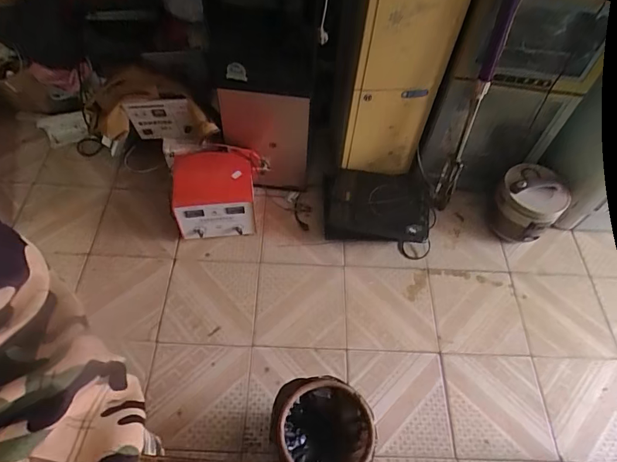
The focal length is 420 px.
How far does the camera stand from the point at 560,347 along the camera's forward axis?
130.2 cm

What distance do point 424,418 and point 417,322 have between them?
0.275 metres

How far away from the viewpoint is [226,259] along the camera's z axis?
4.477 ft

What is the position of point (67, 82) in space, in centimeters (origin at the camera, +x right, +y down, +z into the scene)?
(-76.7, -47.1, 134.8)

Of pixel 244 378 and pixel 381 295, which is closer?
pixel 244 378

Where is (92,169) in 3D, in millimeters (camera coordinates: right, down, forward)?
(-755, -214, 1482)

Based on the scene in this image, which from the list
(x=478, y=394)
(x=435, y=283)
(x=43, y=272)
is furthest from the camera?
(x=435, y=283)

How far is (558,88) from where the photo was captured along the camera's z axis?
1.182m

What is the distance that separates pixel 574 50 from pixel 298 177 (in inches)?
33.22

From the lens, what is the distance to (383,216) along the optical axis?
129.5 centimetres

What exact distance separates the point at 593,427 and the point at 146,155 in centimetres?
156.3

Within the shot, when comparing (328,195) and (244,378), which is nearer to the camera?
(244,378)

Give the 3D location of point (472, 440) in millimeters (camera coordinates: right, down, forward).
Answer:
(454, 578, 1173)

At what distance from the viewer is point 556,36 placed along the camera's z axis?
1.067m

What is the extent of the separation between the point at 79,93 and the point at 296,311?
38.31 inches

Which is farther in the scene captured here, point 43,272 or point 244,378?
point 244,378

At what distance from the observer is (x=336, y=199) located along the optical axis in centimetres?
135.2

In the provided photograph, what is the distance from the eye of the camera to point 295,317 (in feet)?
4.256

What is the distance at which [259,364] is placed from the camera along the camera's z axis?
123.3 cm

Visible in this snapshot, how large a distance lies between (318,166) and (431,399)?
78.8 centimetres

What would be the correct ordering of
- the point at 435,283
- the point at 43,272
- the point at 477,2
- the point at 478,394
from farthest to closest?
the point at 435,283
the point at 478,394
the point at 477,2
the point at 43,272

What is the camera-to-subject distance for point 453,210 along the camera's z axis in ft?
4.781

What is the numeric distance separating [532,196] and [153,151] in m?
1.186
